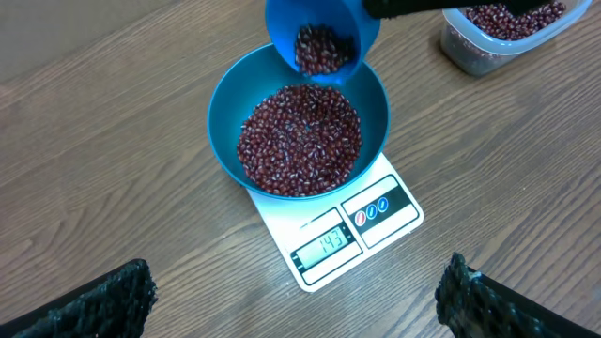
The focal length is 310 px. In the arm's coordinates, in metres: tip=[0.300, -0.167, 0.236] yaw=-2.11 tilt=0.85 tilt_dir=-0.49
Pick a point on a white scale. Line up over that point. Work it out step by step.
White scale: at (331, 230)
Where the gripper would land: (311, 289)
Error right in the image ≈ 0.021 m
Error up in the image ≈ 0.059 m
Image right, in the arm's axes = (cos(yaw), sin(yaw)) = (cos(-2.11), sin(-2.11)) = (-0.513, -0.858)
Image up, in the arm's axes = (-sin(yaw), cos(yaw)) = (0.858, -0.513)
Move = error right × image right + error up × image up = 0.021 × (-0.513, -0.858) + 0.059 × (0.858, -0.513) = (0.040, -0.048) m
Goal = tip + move = (0.300, -0.167) + (0.040, -0.048) = (0.340, -0.215) m
Distance to move = √(0.040² + (-0.048)²) = 0.062 m
Lined up to begin with (within 0.02 m)? 0.062 ≥ 0.02, so no
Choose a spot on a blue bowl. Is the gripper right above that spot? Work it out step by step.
Blue bowl: at (259, 74)
Where the gripper would land: (311, 289)
Error right in the image ≈ -0.053 m
Error up in the image ≈ 0.213 m
Image right, in the arm's axes = (cos(yaw), sin(yaw)) = (cos(-2.11), sin(-2.11)) = (-0.513, -0.858)
Image up, in the arm's axes = (-sin(yaw), cos(yaw)) = (0.858, -0.513)
Move = error right × image right + error up × image up = -0.053 × (-0.513, -0.858) + 0.213 × (0.858, -0.513) = (0.210, -0.064) m
Goal = tip + move = (0.300, -0.167) + (0.210, -0.064) = (0.510, -0.231) m
Distance to move = √(0.210² + (-0.064)²) = 0.220 m
Lined up (within 0.02 m)? 0.220 ≥ 0.02, so no
